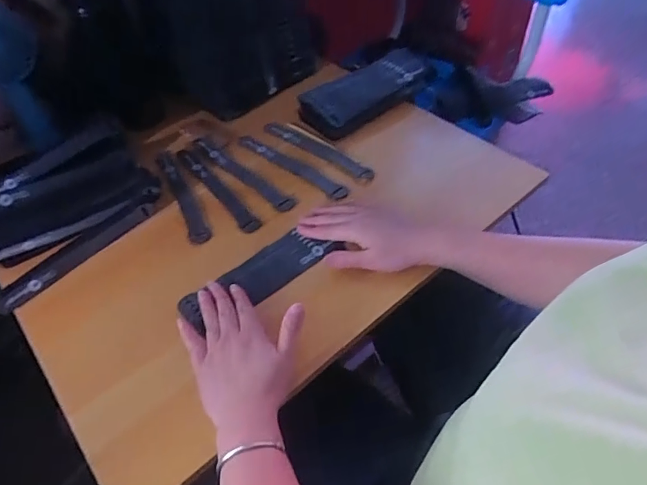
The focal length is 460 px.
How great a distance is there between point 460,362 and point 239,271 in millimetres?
295

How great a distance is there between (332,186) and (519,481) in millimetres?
488

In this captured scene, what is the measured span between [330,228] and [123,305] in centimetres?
25.3

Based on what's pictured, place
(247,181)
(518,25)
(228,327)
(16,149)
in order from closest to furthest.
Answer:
1. (228,327)
2. (247,181)
3. (16,149)
4. (518,25)

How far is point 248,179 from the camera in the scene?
2.080 ft

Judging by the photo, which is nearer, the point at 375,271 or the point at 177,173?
the point at 375,271

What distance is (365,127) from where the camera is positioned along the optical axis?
30.72 inches

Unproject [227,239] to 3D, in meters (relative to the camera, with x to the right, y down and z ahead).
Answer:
(-0.119, -0.004, 0.571)

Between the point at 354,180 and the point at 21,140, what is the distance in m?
0.56

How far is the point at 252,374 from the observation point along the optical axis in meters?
0.41

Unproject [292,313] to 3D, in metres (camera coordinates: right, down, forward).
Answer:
(-0.030, 0.067, 0.434)

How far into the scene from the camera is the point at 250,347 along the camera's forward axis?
43.2 centimetres

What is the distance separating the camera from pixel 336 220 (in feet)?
1.77

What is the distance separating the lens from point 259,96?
2.767 feet

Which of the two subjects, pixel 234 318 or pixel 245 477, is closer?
pixel 245 477

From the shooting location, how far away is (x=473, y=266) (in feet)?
1.65

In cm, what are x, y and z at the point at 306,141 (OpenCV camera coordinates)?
(-2.6, -15.4, 70.0)

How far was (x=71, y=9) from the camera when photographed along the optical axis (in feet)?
2.43

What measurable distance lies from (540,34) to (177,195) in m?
0.99

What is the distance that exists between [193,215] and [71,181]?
15.7 centimetres

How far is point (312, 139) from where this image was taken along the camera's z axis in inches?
27.70

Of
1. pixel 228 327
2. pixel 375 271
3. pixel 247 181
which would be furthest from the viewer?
pixel 247 181
